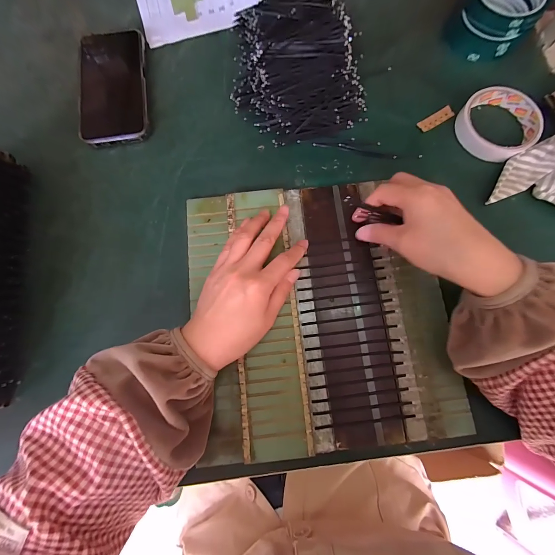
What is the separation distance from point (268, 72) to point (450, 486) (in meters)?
1.363

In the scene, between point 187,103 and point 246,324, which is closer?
point 246,324

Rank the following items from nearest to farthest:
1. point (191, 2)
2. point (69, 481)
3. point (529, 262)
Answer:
point (69, 481) → point (529, 262) → point (191, 2)

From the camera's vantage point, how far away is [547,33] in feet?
1.144

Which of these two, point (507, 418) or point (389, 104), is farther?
point (389, 104)

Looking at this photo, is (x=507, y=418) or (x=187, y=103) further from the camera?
(x=187, y=103)

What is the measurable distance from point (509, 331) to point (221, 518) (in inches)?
15.38

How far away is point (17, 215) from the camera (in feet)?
0.943

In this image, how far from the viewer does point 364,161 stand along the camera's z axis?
327 millimetres

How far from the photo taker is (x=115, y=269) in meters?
0.299

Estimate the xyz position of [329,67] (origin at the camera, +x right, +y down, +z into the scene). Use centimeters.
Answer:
(6.0, -24.1, 31.3)

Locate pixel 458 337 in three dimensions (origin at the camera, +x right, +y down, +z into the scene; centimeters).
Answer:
(15.8, 5.3, 23.8)

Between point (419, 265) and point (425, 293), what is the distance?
68mm

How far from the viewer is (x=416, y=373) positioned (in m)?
0.268

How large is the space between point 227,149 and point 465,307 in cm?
30.2

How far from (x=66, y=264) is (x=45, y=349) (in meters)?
0.089

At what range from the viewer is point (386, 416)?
0.260 metres

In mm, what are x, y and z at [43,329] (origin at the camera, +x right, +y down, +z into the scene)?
(-240, 54, 279)

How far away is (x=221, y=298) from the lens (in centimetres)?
24.1

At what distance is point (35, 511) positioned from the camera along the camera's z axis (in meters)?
0.174

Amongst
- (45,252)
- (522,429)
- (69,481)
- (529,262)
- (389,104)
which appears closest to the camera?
(69,481)

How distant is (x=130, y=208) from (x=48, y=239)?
9.2 centimetres

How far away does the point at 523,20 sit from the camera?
329 mm
